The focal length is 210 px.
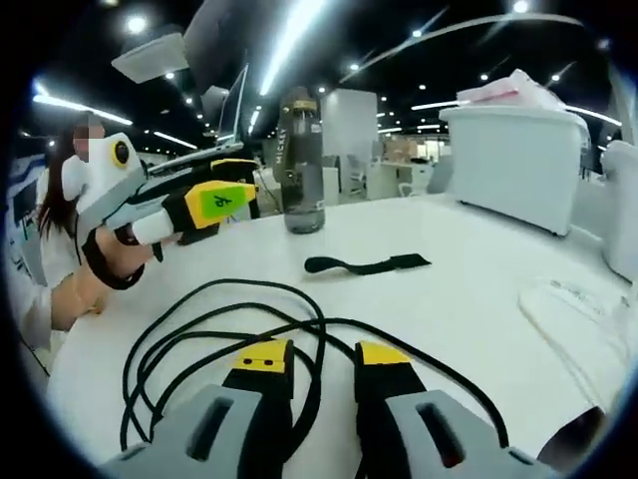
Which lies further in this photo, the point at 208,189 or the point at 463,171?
the point at 463,171

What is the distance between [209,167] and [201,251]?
0.180 meters

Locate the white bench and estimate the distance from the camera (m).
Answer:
[478,299], 0.159 m

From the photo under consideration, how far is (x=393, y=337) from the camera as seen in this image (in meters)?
0.131

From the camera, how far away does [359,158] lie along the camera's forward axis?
441.0cm

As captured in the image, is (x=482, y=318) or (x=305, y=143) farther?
(x=305, y=143)

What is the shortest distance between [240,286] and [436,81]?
5.243 meters

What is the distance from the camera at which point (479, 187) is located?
0.445 metres

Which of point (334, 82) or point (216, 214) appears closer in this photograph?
point (216, 214)

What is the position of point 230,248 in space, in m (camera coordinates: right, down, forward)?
(-0.156, 0.014, 0.306)

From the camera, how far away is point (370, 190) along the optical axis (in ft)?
11.827

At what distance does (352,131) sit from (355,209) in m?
4.443

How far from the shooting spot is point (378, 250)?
27.4 centimetres

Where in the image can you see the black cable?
(214,334)

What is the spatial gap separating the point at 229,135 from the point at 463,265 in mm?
623

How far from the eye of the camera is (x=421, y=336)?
13.3 cm

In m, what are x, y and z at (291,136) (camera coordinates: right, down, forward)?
(-0.054, -0.147, 0.271)

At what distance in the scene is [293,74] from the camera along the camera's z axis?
11.008ft

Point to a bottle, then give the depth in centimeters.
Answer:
(301, 160), 29.5 centimeters

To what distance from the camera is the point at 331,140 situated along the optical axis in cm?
443.7
